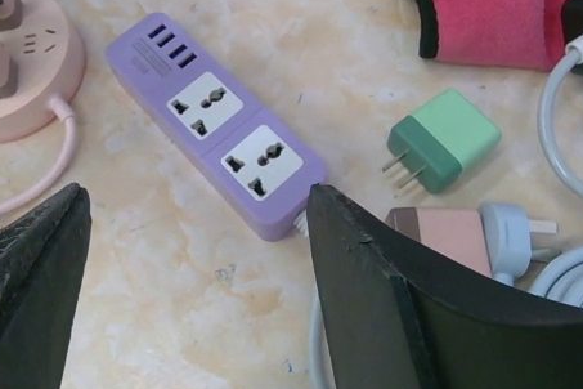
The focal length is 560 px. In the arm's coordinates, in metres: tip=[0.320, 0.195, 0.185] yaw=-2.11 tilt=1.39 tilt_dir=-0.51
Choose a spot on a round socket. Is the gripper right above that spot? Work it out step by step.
Round socket: at (44, 44)
Spot straight below the gripper: (244, 316)
Error right in the image: about -0.125 m
Error up in the image: about 0.169 m
Image right, in the arm's axes = (cos(yaw), sin(yaw)) = (cos(-2.11), sin(-2.11)) = (-0.513, -0.858)
Image up, in the arm's axes = (-sin(yaw), cos(yaw)) = (0.858, -0.513)
Move = error right * image right + error up * image up = -0.125 * (-0.513, -0.858) + 0.169 * (0.858, -0.513) = (0.209, 0.021) m
Target = tip + move = (0.320, 0.195) + (0.209, 0.021) = (0.529, 0.216) m
Length of the move = sqrt(0.209^2 + 0.021^2) = 0.210 m
Lined up (within 0.02 m)? 0.210 >= 0.02, so no
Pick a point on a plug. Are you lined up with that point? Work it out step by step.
Plug: at (442, 141)
Spot straight below the gripper: (244, 316)
Error right in the image: about 0.110 m
Error up in the image: about 0.082 m
Image right, in the arm's axes = (cos(yaw), sin(yaw)) = (cos(-2.11), sin(-2.11)) = (-0.513, -0.858)
Image up, in the arm's axes = (-sin(yaw), cos(yaw)) = (0.858, -0.513)
Move = error right * image right + error up * image up = 0.110 * (-0.513, -0.858) + 0.082 * (0.858, -0.513) = (0.014, -0.136) m
Target = tip + move = (0.320, 0.195) + (0.014, -0.136) = (0.334, 0.059) m
Length of the move = sqrt(0.014^2 + (-0.136)^2) = 0.137 m
Lined up (within 0.02 m)? 0.137 >= 0.02, so no
